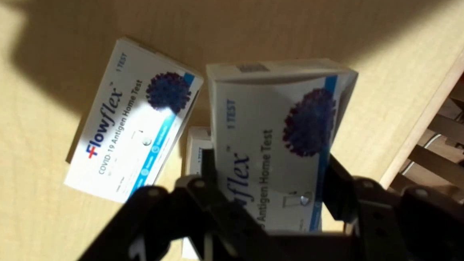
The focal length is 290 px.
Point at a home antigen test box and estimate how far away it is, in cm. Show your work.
Position in the image: (148, 91)
Edges: (103, 197), (162, 55)
Span in the image = √((162 - 103)² + (197 - 55)²) = 154 px
Real span ≈ 12.2 cm
Distance from the camera = focal length × real span / span in the image = 290 × 12.2 / 154 = 23.0 cm
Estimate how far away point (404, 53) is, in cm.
25.6
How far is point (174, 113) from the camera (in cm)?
21.9
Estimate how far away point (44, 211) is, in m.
0.269
